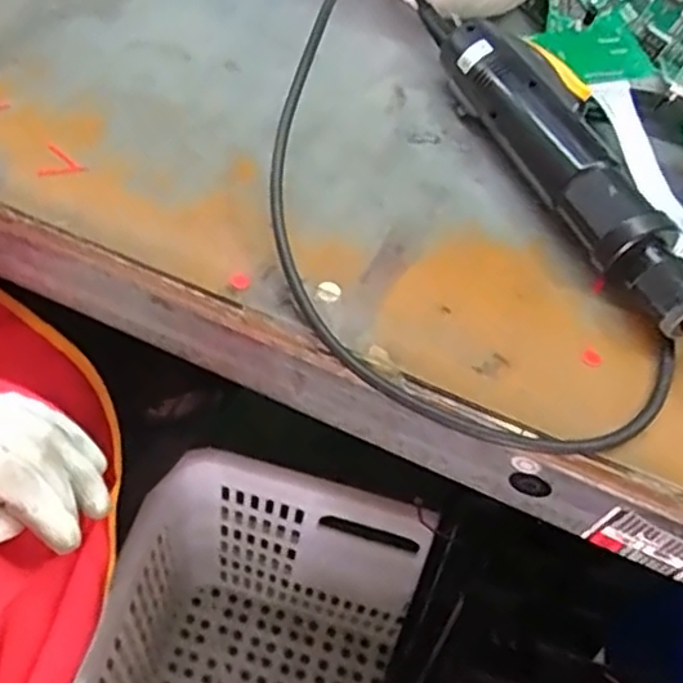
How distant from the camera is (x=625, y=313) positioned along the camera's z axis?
0.370m

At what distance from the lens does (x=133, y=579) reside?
2.308 feet

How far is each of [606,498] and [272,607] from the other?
2.507 feet

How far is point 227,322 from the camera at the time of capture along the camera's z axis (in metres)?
0.354

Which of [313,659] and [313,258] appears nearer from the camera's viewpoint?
[313,258]

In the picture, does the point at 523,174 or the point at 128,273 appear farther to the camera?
the point at 523,174

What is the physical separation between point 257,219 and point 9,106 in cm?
15.9

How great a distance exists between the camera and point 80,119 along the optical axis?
1.311 ft

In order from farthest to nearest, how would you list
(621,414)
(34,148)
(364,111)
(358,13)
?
1. (358,13)
2. (364,111)
3. (34,148)
4. (621,414)

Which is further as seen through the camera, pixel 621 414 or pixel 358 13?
pixel 358 13

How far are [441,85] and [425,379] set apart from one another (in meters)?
0.216

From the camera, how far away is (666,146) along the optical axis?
17.86 inches

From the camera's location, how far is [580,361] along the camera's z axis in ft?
1.153

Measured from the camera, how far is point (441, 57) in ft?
1.496

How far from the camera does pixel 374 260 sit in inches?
14.67

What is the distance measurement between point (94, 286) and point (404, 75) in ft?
0.767

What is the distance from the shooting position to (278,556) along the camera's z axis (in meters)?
0.899

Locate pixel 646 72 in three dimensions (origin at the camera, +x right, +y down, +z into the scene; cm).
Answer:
(17.8, -15.8, 44.9)

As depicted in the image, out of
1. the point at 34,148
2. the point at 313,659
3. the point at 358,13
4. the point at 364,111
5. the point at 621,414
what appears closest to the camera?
the point at 621,414

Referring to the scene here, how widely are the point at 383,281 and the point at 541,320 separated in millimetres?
76

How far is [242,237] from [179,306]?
4.6 centimetres

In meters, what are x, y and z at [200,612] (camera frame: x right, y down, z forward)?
(-0.187, 0.355, 1.011)

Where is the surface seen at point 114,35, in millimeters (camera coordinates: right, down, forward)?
(-141, -190, 446)
